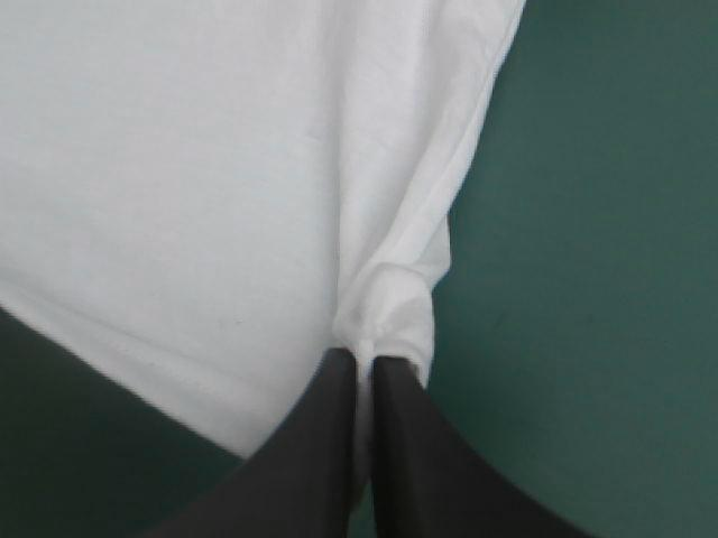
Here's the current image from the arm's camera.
Prompt: Need to know the nearer one: the point at (242,42) or the point at (369,123).
Response: point at (369,123)

Prompt: Find the depth of the point at (692,331). In millimeters, please. Just the number.
Response: 231

Prompt: depth from camera for the point at (681,360)
In millimeters, please. Just the number.
Response: 230

Prompt: Depth of the point at (293,188) from the viewer (millimeters)? Just the number.
Response: 269

Prompt: Find out if the point at (85,385) is farther than 100 millimeters from the camera
(yes/no)
Response: yes

